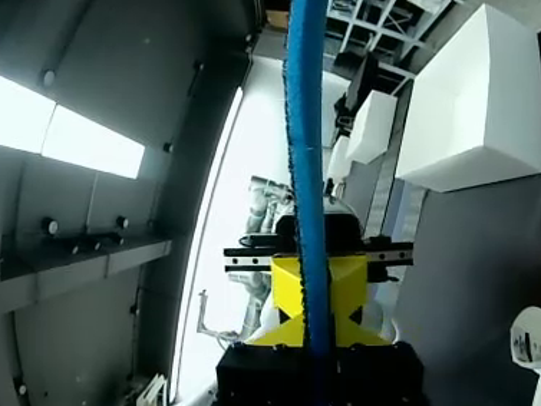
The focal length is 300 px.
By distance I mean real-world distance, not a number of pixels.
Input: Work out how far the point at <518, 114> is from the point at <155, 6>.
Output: I get 3.85 m.
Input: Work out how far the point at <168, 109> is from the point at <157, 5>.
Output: I get 1.72 m.
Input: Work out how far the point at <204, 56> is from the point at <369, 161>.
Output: I get 4.31 m.
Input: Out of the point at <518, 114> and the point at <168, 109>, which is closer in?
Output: The point at <518, 114> is closer to the camera.
